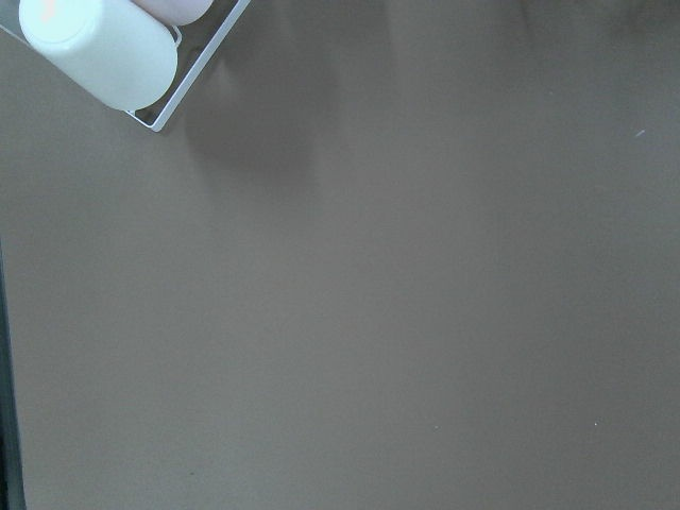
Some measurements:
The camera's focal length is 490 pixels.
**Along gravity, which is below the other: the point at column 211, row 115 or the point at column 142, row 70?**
the point at column 211, row 115

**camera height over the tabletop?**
438 millimetres

